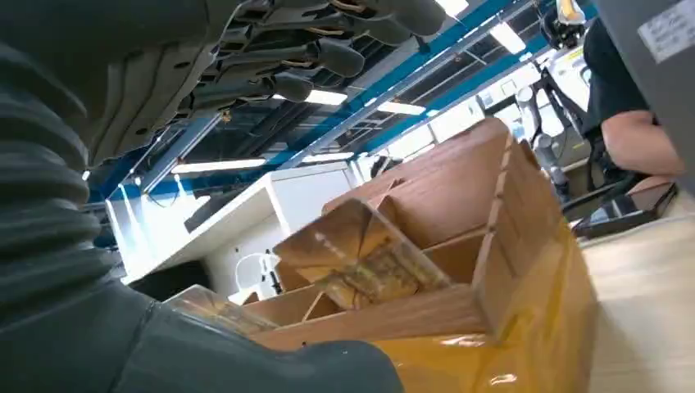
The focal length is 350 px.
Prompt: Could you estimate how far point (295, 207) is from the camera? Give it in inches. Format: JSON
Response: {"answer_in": 22.7}

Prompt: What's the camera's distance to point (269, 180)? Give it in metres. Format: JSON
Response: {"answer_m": 0.569}

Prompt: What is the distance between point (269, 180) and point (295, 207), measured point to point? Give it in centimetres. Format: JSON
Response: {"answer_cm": 6.0}

